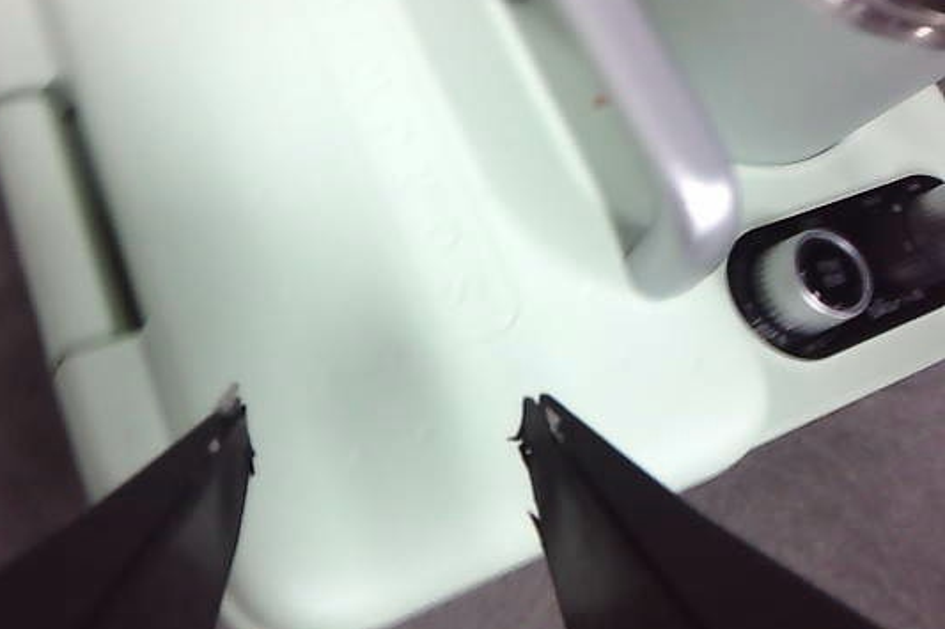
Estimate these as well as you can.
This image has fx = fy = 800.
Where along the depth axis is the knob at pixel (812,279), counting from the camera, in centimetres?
27.4 centimetres
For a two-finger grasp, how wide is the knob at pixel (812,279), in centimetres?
3.8 centimetres
